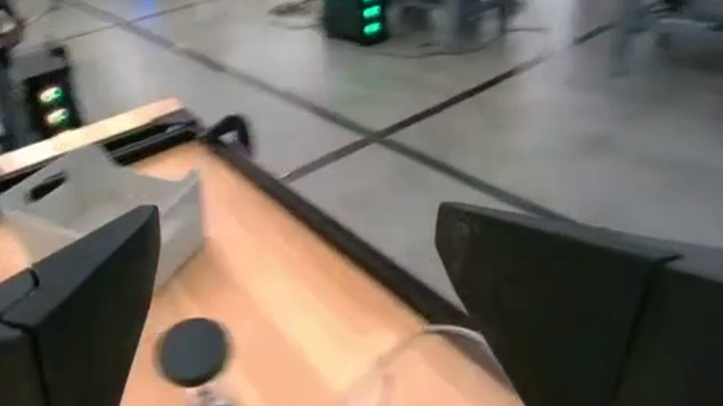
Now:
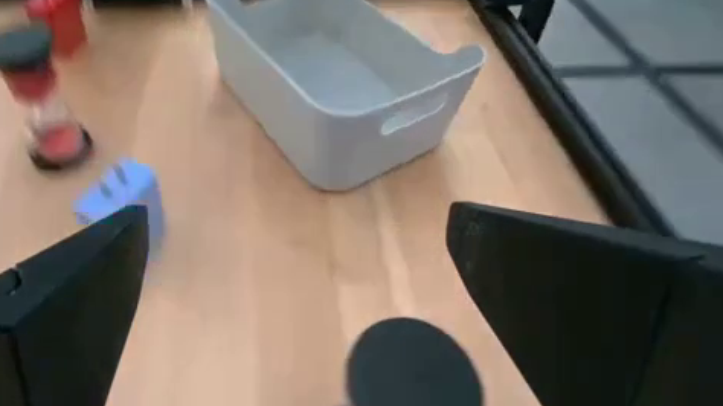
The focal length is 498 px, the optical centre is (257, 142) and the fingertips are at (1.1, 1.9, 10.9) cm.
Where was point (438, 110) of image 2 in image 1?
[190, 217]
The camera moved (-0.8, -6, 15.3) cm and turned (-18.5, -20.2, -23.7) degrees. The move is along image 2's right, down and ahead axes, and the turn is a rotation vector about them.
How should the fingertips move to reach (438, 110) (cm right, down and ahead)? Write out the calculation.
Match in image 1: (190, 217)
Lens distortion: small
Corrected for the turn = (190, 217) rotated by (18.5, 20.2, 23.7) degrees = (373, 61)
Shift in x = 373 - 438 = -65 px
Pixels from centre = 373 - 257 = 116 px
Depth = (focal length * move right - pixels from centre * move ahead) / shift = (498 * (-0.8) - 116 * 15.3) / (-65) = (-398.4 - 1774.8) / (-65) = -2173.2 / (-65) = 33.4 cm
Right of the camera = (x - centre x) * depth / focal length = (438 - 257) * 33.4 / 498 = 12.1 cm
Down from the camera = (y - centre y) * depth / focal length = (110 - 142) * 33.4 / 498 = -2.1 cm
From the fingertips = (right, down, depth) - fingertips = (12.1, -2.1, 33.4) - (1.1, 1.9, 10.9) = (11.0, -4.0, 22.5) cm
Between the fingers? no
